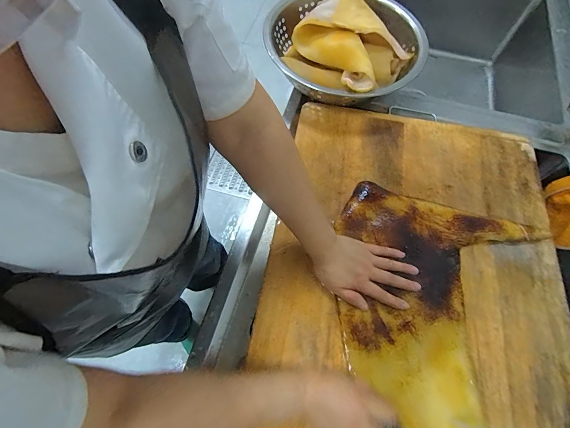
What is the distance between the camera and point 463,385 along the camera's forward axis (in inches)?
16.84

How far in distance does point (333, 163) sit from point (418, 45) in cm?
32.5

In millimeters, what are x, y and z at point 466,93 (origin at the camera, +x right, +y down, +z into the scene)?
(613, -409, 1064)

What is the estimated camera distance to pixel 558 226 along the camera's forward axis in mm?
601

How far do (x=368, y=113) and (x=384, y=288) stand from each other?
0.36m

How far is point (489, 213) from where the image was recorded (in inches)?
21.54

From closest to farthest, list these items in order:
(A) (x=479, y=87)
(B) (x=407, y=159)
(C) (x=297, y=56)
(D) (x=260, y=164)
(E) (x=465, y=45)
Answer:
(D) (x=260, y=164)
(B) (x=407, y=159)
(C) (x=297, y=56)
(A) (x=479, y=87)
(E) (x=465, y=45)

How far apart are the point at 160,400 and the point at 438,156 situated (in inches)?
22.75

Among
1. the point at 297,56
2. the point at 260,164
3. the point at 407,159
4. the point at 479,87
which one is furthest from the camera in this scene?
the point at 479,87

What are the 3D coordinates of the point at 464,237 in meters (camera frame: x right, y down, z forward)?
(0.288, 0.036, 0.517)

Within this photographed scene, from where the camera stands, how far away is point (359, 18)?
63.8 centimetres

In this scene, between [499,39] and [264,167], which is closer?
[264,167]

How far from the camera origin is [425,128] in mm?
633

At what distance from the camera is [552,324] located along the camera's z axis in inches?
18.55

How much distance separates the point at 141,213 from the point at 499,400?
0.49 metres

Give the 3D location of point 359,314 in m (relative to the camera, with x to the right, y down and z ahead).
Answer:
(0.106, 0.142, 0.463)

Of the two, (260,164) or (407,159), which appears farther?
(407,159)

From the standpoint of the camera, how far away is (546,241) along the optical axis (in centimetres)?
52.2

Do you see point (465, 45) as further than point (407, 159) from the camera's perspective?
Yes

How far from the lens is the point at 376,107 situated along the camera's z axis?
2.227 ft

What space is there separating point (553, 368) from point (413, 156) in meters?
0.37

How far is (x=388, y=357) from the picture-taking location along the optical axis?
440 millimetres

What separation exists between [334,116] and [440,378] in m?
0.47
